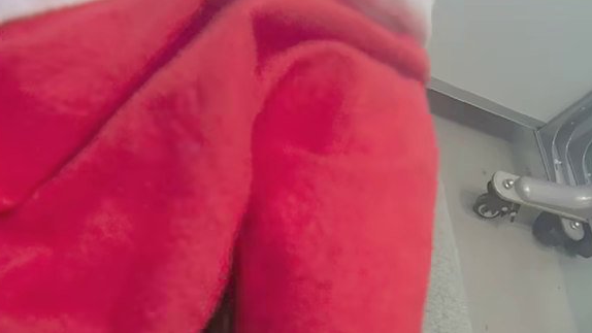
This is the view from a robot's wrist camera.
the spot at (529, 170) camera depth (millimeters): 883
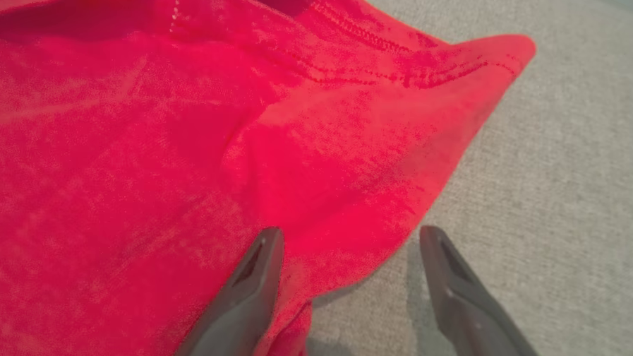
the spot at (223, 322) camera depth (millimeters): 70
